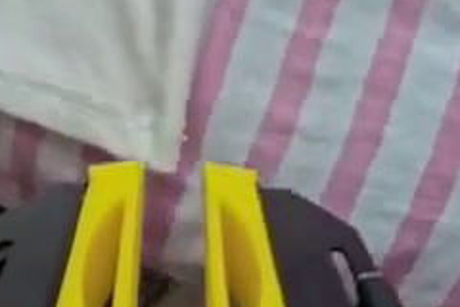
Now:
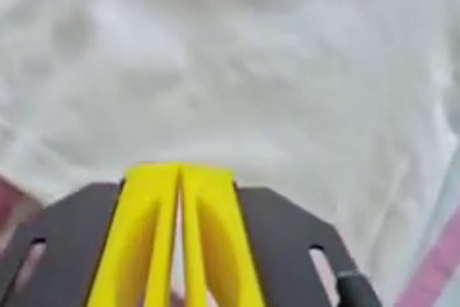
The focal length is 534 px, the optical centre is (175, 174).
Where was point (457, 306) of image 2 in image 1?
[257, 43]
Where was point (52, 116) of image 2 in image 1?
out of view
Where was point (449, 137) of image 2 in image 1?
out of view
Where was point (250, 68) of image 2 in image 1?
out of view
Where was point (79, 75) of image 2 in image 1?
out of view
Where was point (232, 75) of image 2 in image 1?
out of view
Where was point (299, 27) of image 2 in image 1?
out of view
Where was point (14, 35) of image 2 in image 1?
out of view
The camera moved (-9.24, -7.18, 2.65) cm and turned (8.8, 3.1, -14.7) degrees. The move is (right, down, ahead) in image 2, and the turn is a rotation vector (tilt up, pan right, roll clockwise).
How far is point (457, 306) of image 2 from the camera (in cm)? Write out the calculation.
In image 1: (257, 43)
Lens distortion: too large to triangulate
Depth by eye ≈ 21.6 cm
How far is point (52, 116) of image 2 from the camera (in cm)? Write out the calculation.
In image 1: out of view, so can't triangulate
Depth by eye ≈ 24.7 cm
